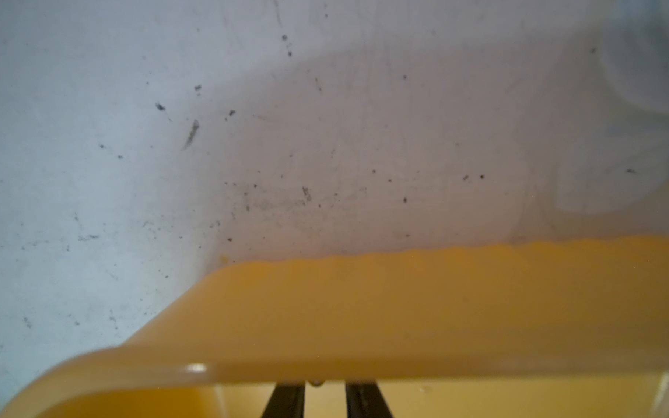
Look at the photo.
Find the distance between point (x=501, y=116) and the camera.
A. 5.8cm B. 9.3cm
B
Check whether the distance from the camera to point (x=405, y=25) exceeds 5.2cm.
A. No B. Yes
B
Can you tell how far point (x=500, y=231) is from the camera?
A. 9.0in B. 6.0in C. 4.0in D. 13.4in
C
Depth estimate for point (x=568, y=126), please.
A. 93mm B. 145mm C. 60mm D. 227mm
A
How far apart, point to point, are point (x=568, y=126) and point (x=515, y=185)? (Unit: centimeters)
2.5cm
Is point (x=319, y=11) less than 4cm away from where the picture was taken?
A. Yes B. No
B
